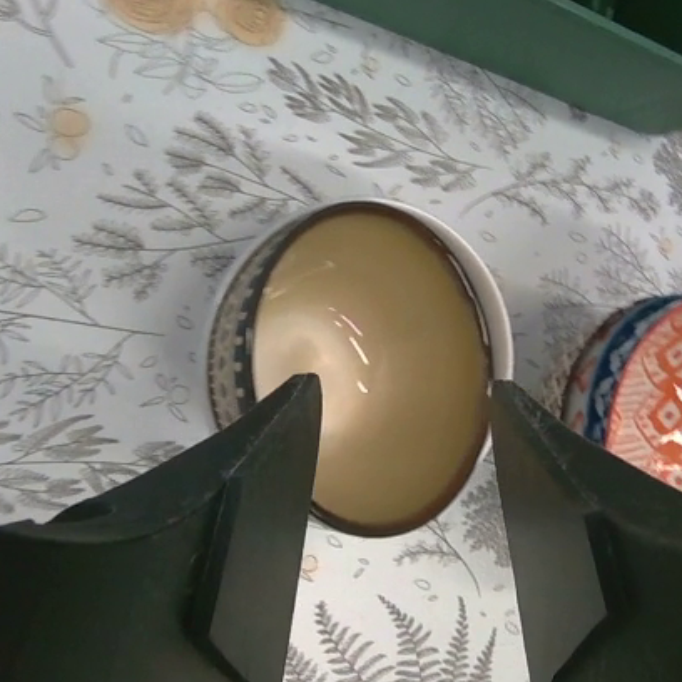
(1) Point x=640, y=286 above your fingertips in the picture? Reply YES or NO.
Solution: YES
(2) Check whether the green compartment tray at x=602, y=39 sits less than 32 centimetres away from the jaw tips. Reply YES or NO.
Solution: YES
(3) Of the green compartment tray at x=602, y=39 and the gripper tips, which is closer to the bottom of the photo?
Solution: the gripper tips
